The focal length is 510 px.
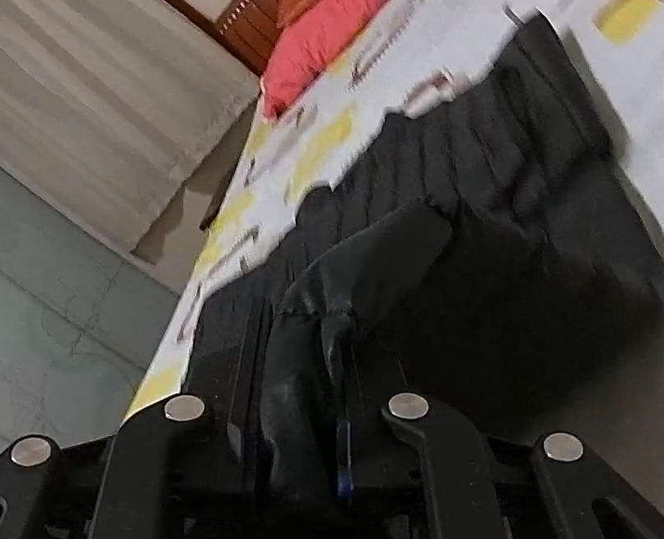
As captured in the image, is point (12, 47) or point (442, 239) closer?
point (442, 239)

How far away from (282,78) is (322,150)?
677 millimetres

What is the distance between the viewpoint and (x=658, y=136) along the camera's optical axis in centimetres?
26.1

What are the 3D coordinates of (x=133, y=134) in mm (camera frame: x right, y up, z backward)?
(-863, 570, -2004)

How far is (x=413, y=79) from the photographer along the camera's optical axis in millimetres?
687

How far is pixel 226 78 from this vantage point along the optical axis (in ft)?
6.144

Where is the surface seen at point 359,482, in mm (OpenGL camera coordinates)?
(4, -32, -70)

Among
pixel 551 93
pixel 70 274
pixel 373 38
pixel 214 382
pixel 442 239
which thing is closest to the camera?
pixel 214 382

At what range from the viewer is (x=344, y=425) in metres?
0.082

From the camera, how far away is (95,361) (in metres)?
2.251

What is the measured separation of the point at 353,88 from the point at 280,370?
3.101 feet

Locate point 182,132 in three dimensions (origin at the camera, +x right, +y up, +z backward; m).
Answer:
(-0.645, 0.585, -2.044)

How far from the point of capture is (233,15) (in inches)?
69.87

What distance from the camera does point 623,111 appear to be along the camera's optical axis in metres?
0.297

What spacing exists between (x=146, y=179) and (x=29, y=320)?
36.01 inches

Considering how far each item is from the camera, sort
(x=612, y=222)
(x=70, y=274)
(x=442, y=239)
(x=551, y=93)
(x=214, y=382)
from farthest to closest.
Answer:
(x=70, y=274), (x=551, y=93), (x=612, y=222), (x=442, y=239), (x=214, y=382)

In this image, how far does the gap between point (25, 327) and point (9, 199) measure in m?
0.775

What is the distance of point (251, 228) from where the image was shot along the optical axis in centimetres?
97.3

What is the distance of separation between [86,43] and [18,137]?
2.572ft

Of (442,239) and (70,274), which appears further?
(70,274)

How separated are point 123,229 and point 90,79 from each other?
874mm

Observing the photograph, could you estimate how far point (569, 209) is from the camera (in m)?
0.290

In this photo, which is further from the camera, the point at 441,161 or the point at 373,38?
the point at 373,38
